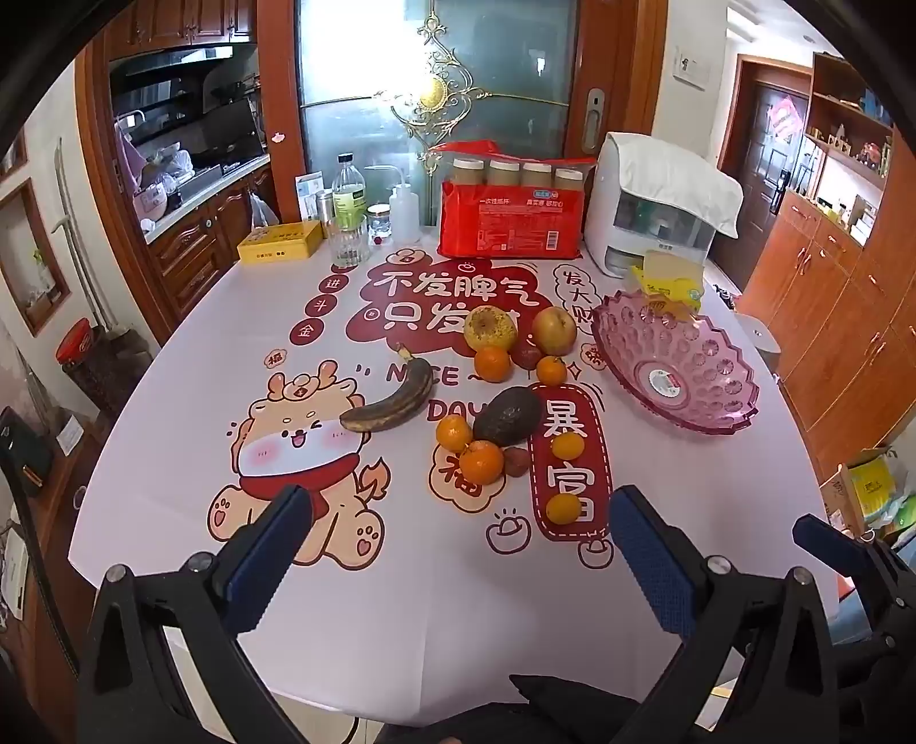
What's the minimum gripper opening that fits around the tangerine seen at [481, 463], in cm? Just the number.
4.4
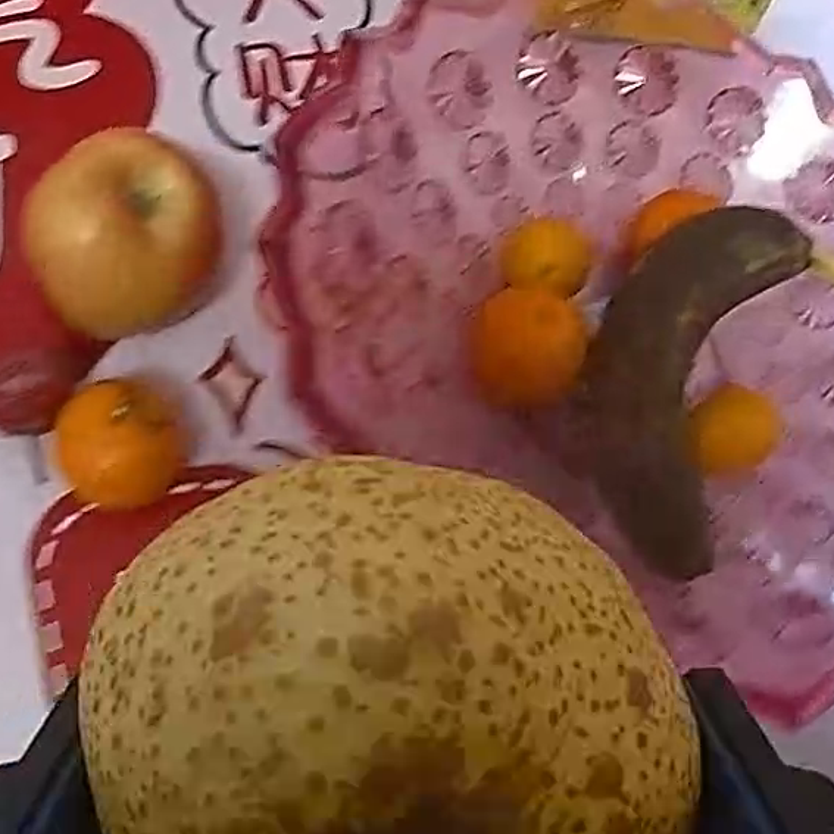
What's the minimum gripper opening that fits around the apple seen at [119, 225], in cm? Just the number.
6.1
